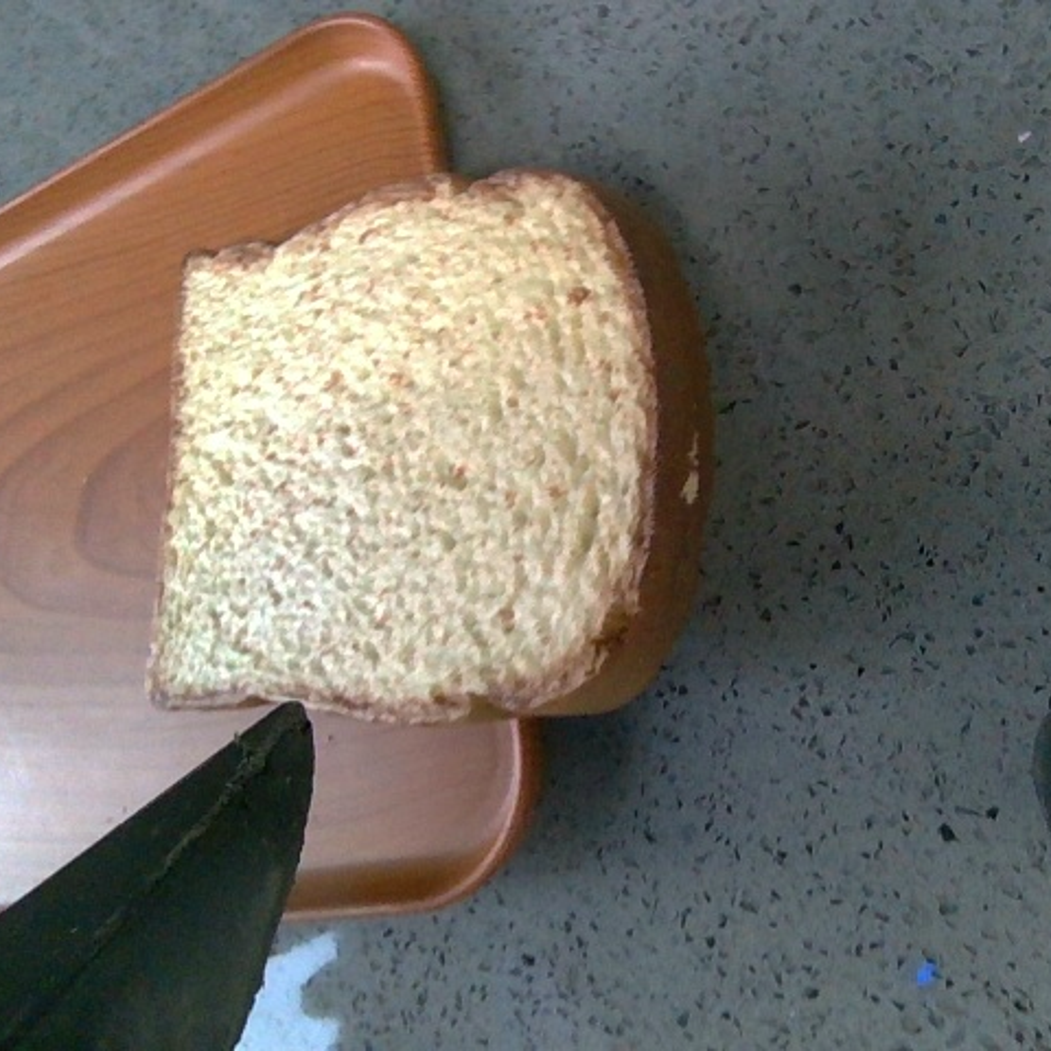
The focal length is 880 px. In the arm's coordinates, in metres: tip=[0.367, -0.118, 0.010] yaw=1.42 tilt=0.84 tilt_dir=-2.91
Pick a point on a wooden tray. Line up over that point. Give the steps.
Wooden tray: pixel (40, 312)
Going straight down, the gripper lands at: (795, 738)
Error right in the image ≈ -0.230 m
Error up in the image ≈ 0.129 m
Image right, in the arm's axes = (cos(yaw), sin(yaw)) = (cos(1.42), sin(1.42)) = (0.150, 0.989)
Image up, in the arm's axes = (-sin(yaw), cos(yaw)) = (-0.989, 0.150)
Move = error right * image right + error up * image up = -0.230 * (0.150, 0.989) + 0.129 * (-0.989, 0.150) = (-0.162, -0.208) m
Target = tip + move = (0.367, -0.118) + (-0.162, -0.208) = (0.205, -0.326) m
Distance to move = sqrt((-0.162)^2 + (-0.208)^2) = 0.264 m
Lined up to begin with (within 0.02 m)? 0.264 >= 0.02, so no
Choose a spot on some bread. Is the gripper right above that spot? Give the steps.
Bread: pixel (439, 476)
Going straight down, the gripper lands at: (795, 738)
Error right in the image ≈ -0.058 m
Error up in the image ≈ 0.048 m
Image right, in the arm's axes = (cos(yaw), sin(yaw)) = (cos(1.42), sin(1.42)) = (0.150, 0.989)
Image up, in the arm's axes = (-sin(yaw), cos(yaw)) = (-0.989, 0.150)
Move = error right * image right + error up * image up = -0.058 * (0.150, 0.989) + 0.048 * (-0.989, 0.150) = (-0.056, -0.050) m
Target = tip + move = (0.367, -0.118) + (-0.056, -0.050) = (0.311, -0.168) m
Distance to move = sqrt((-0.056)^2 + (-0.050)^2) = 0.075 m
Lined up (within 0.02 m)? 0.075 >= 0.02, so no
